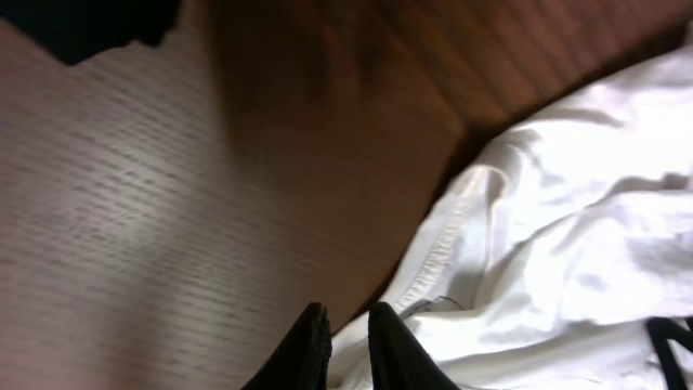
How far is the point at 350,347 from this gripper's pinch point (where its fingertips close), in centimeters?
10.1

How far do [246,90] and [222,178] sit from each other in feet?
0.116

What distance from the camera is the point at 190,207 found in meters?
0.139

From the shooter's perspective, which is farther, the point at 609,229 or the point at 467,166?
the point at 609,229

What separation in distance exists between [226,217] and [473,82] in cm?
12.1

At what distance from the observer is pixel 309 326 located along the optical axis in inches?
3.02

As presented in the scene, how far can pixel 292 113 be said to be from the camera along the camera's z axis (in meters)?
0.136

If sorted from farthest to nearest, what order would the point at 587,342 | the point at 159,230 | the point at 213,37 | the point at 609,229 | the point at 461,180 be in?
the point at 587,342, the point at 609,229, the point at 461,180, the point at 159,230, the point at 213,37

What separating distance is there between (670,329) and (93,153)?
0.352 m

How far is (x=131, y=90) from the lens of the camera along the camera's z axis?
117 millimetres

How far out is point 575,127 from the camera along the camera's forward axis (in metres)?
0.177

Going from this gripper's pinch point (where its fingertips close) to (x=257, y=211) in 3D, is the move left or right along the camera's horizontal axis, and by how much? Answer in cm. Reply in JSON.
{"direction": "left", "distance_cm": 3.8}

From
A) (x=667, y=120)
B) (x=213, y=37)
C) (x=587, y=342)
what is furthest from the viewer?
(x=587, y=342)

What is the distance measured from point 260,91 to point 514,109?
0.118 meters

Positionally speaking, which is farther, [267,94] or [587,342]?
[587,342]

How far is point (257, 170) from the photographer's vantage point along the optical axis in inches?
5.55

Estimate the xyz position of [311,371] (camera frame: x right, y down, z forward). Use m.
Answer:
(-0.008, 0.034, 0.068)

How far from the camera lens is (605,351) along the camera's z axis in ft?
0.832

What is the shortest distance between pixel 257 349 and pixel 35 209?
4.40 inches

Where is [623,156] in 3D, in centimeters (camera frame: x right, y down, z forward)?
(15.6, -2.2, 19.9)

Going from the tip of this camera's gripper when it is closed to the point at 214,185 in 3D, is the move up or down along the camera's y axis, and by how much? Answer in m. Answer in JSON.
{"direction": "up", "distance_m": 0.038}

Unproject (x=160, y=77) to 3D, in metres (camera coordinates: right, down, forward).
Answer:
(-0.064, -0.040, 0.118)

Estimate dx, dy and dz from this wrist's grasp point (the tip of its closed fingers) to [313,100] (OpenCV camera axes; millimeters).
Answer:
(-13, -71, 41)

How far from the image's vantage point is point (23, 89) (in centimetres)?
10.8

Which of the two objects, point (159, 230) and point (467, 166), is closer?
point (159, 230)

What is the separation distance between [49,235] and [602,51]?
25.1 cm

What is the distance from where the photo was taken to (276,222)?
15.3 centimetres
